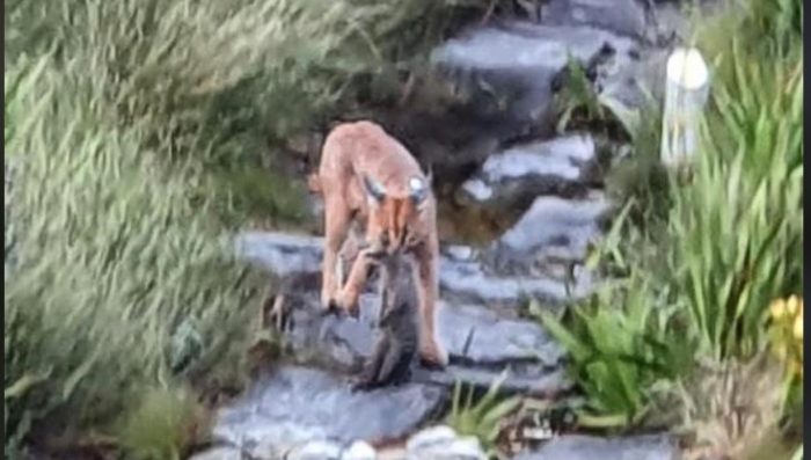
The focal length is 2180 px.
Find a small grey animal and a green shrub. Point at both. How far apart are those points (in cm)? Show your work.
Small grey animal: pixel (393, 325), depth ≈ 440.4 cm
Green shrub: pixel (621, 351), depth ≈ 437.7 cm
Gap in the image plane ≈ 46.2 cm
Depth gap = 440.4 − 437.7 = 2.7 cm
Total distance = √(gap in the image plane² + depth gap²) = √(46.2² + 2.7²) = 46.3 cm
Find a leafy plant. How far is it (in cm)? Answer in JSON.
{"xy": [740, 216], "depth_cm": 436.0}
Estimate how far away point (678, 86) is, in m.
4.376
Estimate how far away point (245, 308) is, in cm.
439.8
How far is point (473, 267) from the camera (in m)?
4.405
